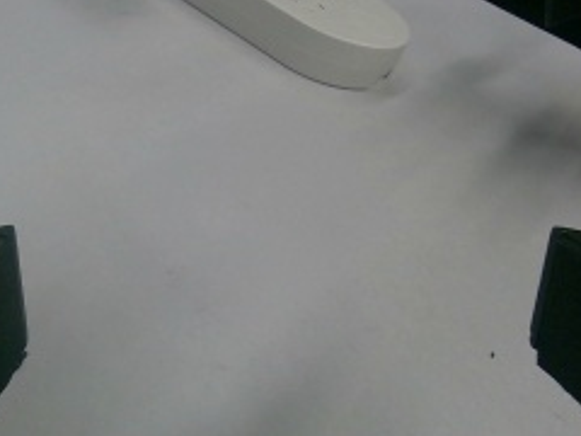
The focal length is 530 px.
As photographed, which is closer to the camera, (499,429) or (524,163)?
(499,429)

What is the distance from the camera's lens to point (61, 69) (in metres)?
0.25

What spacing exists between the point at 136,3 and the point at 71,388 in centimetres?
25.3

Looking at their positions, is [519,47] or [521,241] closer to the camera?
[521,241]

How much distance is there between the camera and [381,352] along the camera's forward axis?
20.0cm

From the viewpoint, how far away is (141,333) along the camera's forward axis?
0.559 feet

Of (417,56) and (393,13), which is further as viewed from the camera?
(417,56)

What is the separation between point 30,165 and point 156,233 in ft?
0.19

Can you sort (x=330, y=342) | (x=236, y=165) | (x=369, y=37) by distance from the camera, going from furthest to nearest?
(x=369, y=37) > (x=236, y=165) > (x=330, y=342)

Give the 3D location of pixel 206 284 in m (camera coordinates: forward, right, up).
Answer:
(0.193, -0.031, -0.025)

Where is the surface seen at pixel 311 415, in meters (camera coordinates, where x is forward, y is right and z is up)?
(0.173, 0.006, -0.064)

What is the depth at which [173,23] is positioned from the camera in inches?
12.47

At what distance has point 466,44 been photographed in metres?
0.45

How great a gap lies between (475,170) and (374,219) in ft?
0.31

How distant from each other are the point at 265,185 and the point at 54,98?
107 mm

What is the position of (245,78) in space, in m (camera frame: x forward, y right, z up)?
(0.300, -0.027, 0.080)

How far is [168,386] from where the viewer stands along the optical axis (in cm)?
16.2

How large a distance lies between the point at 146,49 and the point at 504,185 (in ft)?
0.71

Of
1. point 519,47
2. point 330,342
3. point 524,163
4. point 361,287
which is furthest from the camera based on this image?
point 519,47

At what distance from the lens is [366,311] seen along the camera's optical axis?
21.2cm

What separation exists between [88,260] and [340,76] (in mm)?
197

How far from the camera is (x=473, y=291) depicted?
241 mm

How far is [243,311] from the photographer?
19.1 centimetres
